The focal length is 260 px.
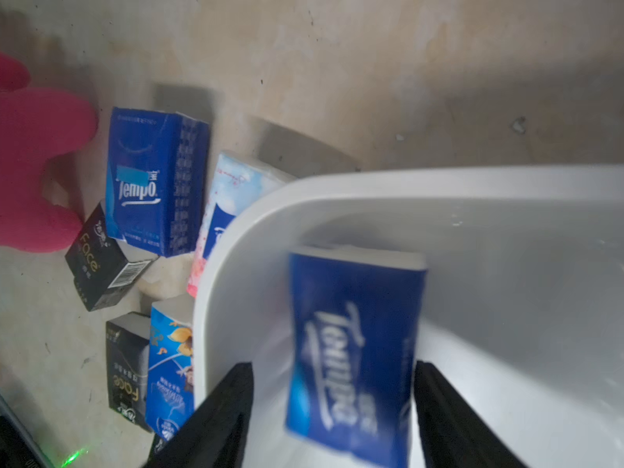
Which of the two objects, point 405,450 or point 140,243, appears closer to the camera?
point 405,450

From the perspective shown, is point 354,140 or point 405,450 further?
point 354,140

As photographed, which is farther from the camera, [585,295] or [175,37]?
[175,37]

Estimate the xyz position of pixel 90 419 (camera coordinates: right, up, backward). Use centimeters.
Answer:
(-19.8, -15.5, -24.5)

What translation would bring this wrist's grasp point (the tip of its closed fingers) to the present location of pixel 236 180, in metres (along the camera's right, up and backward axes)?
(-0.037, 0.071, -0.020)

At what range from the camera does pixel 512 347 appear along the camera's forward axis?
105 millimetres

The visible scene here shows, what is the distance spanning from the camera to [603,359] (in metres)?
0.093

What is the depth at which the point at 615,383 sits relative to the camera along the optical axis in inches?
3.62

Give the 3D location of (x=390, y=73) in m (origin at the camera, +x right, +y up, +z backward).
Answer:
(0.035, 0.067, -0.114)

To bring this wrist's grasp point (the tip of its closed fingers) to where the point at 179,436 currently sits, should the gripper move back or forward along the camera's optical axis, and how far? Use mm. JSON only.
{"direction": "back", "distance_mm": 33}

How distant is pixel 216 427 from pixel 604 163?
148mm

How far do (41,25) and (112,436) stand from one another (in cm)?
32.0

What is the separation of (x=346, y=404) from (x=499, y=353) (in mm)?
72

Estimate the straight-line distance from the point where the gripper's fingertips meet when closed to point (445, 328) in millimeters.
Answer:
59

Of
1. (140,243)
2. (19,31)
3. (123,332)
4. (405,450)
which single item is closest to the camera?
(405,450)

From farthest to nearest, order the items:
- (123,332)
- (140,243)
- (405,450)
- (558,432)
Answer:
(123,332) → (140,243) → (558,432) → (405,450)

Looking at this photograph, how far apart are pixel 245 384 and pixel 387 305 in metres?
0.053

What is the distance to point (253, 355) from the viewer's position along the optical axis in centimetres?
9.8

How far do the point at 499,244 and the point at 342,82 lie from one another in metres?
0.096

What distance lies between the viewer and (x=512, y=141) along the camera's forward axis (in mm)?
99

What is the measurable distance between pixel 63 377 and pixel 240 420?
0.279 m

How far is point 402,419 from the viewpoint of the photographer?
78mm

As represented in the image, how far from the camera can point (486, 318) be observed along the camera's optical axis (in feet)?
0.356

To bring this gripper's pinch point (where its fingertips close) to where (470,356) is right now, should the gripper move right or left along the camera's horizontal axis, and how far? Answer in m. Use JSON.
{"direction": "right", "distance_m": 0.064}

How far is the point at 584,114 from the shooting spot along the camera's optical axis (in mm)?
90

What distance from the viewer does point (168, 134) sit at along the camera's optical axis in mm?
133

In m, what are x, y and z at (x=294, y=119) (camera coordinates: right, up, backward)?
(-0.009, 0.055, -0.134)
